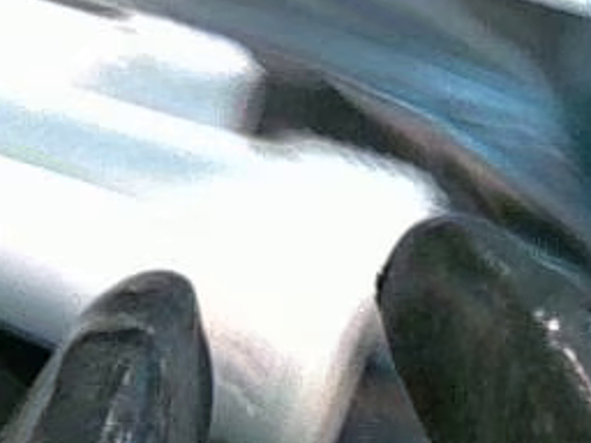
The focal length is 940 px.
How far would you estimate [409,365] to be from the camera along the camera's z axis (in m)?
0.10

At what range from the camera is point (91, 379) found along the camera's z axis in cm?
7.1

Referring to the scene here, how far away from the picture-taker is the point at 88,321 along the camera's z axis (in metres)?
0.08

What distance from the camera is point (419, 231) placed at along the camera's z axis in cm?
9.9

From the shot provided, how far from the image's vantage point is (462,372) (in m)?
0.08

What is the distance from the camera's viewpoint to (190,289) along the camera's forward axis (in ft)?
0.30
